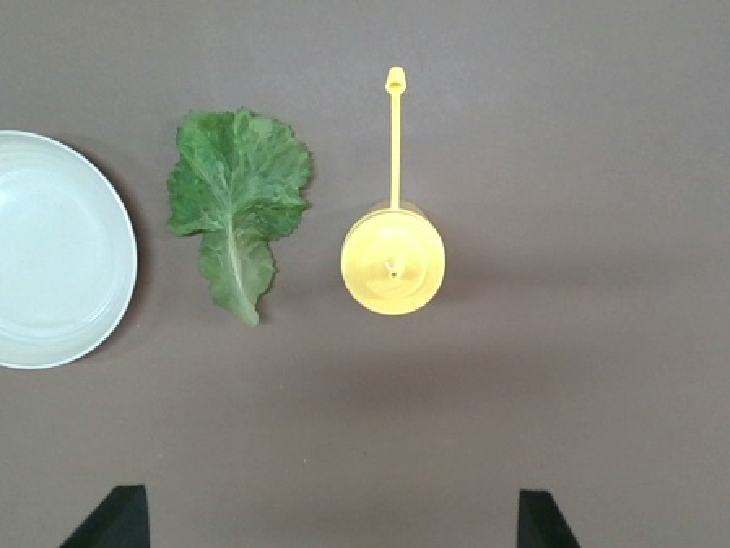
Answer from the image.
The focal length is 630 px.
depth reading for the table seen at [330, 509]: 57 cm
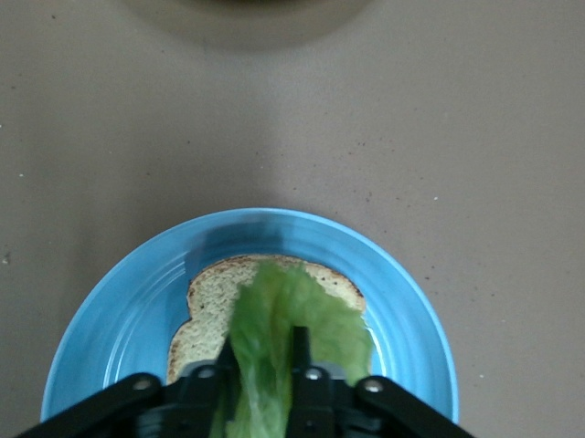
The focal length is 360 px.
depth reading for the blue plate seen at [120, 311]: 17 cm
